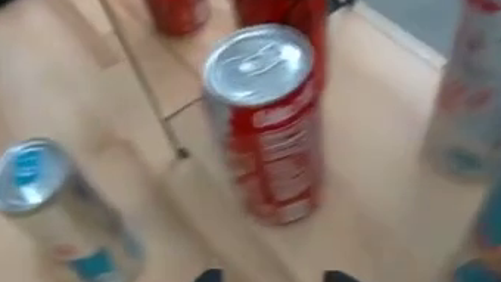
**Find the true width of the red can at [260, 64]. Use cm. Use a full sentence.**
The red can at [260, 64] is approximately 5.5cm in width.

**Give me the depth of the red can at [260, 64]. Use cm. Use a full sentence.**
The range from the camera to the red can at [260, 64] is 24.0cm.

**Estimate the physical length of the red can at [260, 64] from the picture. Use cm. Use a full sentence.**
The estimated length of the red can at [260, 64] is 12.3cm.

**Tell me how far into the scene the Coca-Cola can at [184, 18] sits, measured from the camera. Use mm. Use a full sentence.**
The distance from the camera to the Coca-Cola can at [184, 18] is 486mm.

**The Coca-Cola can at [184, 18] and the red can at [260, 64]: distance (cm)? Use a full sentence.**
Taking depth into account, the Coca-Cola can at [184, 18] and the red can at [260, 64] are 28.3cm apart.

